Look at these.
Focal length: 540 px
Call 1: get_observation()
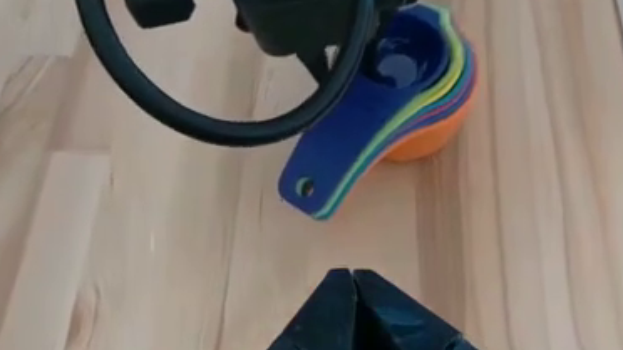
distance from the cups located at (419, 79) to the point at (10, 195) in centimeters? Best guess: 27.1 cm.
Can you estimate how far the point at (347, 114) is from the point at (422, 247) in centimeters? Approximately 9.8 cm.
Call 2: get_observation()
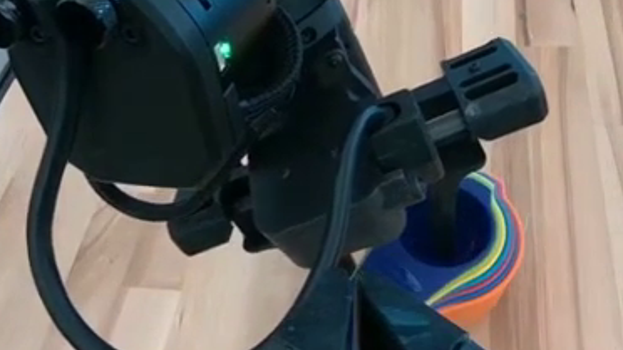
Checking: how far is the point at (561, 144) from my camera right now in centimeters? The point at (561, 144) sits about 39.2 cm away.
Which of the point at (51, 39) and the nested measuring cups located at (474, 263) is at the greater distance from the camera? The nested measuring cups located at (474, 263) lies farther out.
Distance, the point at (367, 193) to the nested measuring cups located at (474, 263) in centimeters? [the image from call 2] The distance is about 12.5 cm.
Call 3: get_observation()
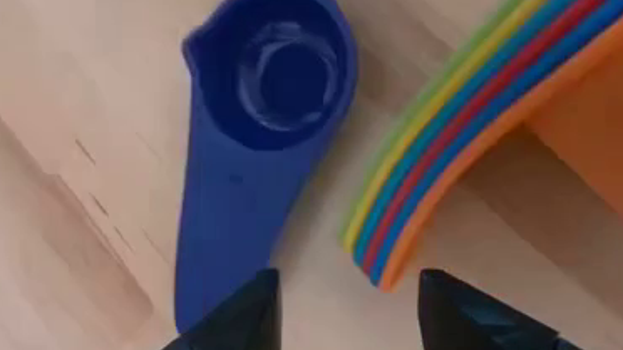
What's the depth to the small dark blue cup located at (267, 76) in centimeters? Somewhere near 18.4 cm.
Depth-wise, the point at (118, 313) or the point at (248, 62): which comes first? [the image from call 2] The point at (248, 62) is in front.
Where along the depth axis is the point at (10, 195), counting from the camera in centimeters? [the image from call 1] 35.6 cm, roughly.
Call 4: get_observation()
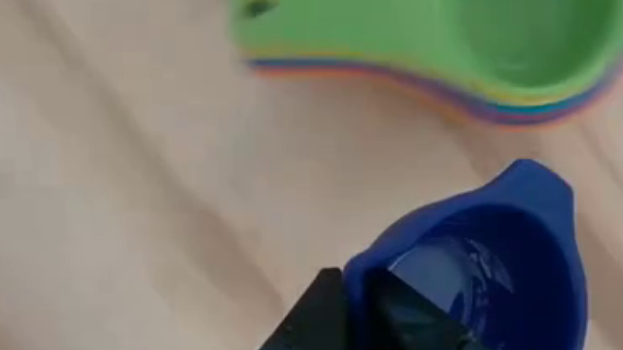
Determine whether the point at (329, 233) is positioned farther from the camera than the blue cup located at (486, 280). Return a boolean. true
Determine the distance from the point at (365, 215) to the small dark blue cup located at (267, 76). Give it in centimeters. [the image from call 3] Estimated: 6.5 cm.
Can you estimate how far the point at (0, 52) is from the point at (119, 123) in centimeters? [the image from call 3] The distance is about 7.0 cm.
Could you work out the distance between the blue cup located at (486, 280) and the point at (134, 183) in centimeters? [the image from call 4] About 17.7 cm.
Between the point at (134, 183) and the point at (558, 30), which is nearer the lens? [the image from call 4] Looks like the point at (558, 30).
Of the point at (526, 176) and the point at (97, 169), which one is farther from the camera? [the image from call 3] That's the point at (97, 169).
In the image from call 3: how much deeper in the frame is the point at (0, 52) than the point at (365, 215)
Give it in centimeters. The point at (0, 52) is farther by 8.5 cm.
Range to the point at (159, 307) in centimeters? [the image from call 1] I'd estimate 31.9 cm.
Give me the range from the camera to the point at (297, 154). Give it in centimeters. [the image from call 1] 28.4 cm from the camera.
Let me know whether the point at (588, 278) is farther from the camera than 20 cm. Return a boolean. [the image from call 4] true
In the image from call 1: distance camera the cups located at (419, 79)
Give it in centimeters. Approximately 30.1 cm.
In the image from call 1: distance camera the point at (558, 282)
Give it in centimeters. Close to 31.6 cm.
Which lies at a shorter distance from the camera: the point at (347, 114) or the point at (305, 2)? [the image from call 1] The point at (305, 2), I think.
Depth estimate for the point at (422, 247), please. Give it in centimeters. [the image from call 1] Looks like 32.8 cm.
